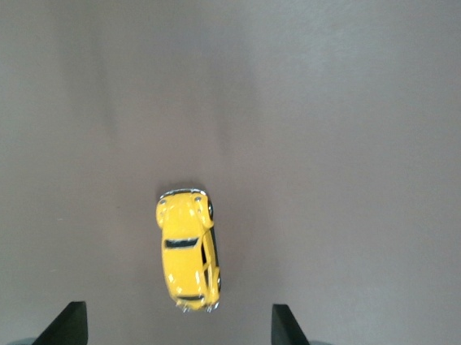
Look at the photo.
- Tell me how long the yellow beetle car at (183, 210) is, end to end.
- 106 mm
